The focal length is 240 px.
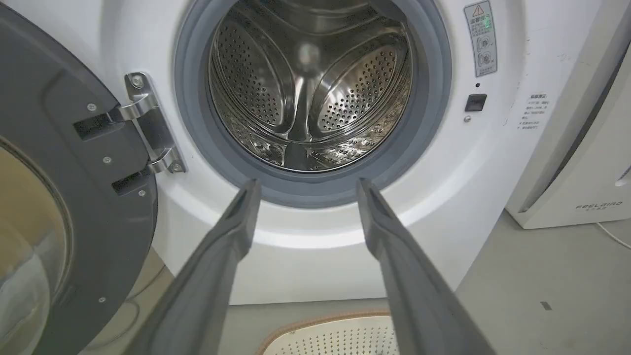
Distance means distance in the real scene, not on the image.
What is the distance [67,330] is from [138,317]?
0.368 meters

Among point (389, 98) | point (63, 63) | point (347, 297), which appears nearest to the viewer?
point (63, 63)

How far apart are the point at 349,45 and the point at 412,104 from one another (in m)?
0.342

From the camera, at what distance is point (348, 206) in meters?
0.411

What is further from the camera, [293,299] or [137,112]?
[293,299]

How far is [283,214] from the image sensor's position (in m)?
0.417

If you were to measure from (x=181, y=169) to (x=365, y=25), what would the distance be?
51.5cm

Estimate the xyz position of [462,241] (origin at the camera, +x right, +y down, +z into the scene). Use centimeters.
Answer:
(27.6, 13.0, 44.1)

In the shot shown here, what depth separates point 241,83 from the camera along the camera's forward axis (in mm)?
641

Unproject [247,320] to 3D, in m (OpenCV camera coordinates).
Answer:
(-0.157, 0.353, 0.563)

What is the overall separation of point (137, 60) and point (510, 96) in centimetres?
44.8

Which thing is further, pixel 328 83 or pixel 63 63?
pixel 328 83

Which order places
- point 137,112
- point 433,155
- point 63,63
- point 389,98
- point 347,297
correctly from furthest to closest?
point 389,98, point 347,297, point 433,155, point 137,112, point 63,63

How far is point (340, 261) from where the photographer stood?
0.466m

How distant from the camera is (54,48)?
20.9 centimetres

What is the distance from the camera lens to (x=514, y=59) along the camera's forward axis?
266 millimetres

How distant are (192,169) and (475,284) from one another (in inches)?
27.63

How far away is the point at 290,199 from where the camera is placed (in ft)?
1.303

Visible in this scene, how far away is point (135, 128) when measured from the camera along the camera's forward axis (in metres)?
0.287

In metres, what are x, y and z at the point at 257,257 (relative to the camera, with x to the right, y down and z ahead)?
(-0.107, 0.163, 0.454)

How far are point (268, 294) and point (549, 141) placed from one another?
79.3cm

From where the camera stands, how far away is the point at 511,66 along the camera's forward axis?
27.3cm
